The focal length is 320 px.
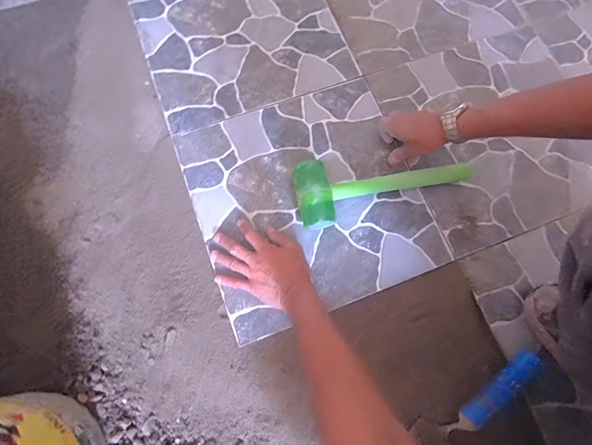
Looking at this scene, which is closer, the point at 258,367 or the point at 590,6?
the point at 258,367

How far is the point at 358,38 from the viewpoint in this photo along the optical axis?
66.9 cm

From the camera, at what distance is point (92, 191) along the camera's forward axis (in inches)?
22.74

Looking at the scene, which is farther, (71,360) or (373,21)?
(373,21)

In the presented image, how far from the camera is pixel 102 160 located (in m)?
0.589

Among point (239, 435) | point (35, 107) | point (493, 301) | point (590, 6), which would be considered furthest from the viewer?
point (590, 6)

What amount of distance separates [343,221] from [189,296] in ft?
0.964

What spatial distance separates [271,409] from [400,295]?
0.954ft

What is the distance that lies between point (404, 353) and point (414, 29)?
2.152 ft

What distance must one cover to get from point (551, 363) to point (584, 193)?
1.032 ft

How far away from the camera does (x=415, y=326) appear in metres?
0.572

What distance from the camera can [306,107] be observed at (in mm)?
625

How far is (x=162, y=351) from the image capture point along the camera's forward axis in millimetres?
509

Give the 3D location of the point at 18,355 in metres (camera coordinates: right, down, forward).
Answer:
(-0.443, 0.211, 0.507)

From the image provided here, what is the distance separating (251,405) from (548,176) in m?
0.674

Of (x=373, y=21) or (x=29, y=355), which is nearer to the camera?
(x=29, y=355)

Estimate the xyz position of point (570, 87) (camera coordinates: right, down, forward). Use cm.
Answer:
(31.6, -15.5, 36.6)

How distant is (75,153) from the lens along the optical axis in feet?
1.950

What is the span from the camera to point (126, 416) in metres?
0.506

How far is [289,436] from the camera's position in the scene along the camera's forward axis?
0.501 m

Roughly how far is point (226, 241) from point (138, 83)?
1.200 ft

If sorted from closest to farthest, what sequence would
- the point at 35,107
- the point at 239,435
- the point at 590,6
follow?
the point at 239,435 < the point at 35,107 < the point at 590,6

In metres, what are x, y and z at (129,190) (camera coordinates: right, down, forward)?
(-0.299, -0.057, 0.571)
